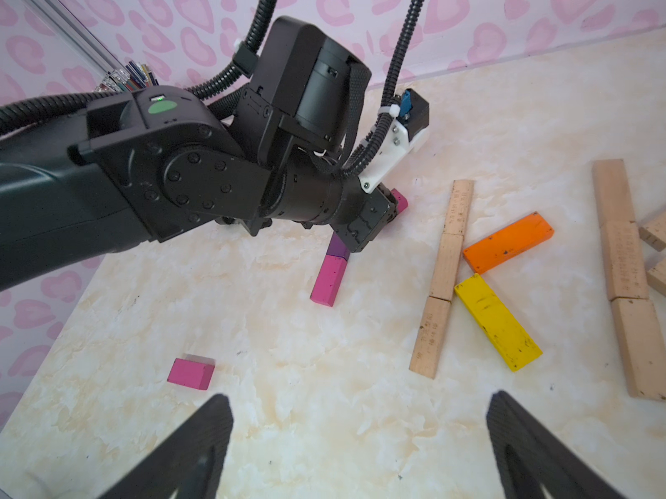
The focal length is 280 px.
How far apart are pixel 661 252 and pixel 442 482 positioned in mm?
287

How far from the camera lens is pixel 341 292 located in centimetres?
36.5

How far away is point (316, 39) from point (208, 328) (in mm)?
381

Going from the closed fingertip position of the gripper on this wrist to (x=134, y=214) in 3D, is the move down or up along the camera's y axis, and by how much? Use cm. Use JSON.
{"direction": "up", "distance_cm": 6.8}

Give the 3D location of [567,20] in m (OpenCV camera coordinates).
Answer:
(0.350, -0.319, 0.391)

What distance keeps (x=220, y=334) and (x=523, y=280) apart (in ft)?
1.292

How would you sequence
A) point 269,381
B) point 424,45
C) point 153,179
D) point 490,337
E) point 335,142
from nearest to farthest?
point 153,179, point 335,142, point 490,337, point 269,381, point 424,45

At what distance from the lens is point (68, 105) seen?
0.528 feet

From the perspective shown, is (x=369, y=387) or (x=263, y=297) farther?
(x=263, y=297)

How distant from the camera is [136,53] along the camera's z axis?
65.6 cm

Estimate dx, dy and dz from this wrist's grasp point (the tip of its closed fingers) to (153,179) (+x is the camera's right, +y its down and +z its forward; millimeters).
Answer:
(-100, -85, 58)

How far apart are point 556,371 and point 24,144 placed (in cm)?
39.2

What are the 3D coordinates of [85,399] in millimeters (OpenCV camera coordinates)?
(-382, 217, 463)

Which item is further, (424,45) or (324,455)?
(424,45)

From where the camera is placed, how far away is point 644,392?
0.200m

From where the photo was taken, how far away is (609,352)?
0.753ft

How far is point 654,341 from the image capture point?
21.0 cm

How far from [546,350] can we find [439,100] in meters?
0.374

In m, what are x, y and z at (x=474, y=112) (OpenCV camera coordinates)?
(0.213, -0.193, 0.406)

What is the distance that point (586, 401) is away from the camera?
0.731 feet

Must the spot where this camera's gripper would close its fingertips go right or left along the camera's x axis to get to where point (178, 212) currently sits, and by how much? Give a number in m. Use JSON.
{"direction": "left", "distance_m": 0.096}

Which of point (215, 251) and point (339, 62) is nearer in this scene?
point (339, 62)

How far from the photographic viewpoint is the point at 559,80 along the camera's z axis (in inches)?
14.64

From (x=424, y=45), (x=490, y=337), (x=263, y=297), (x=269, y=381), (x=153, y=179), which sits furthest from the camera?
(x=424, y=45)

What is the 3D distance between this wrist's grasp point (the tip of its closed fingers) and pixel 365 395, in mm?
227

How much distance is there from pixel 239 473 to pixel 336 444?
0.390 ft

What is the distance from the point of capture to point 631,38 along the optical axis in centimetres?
35.4
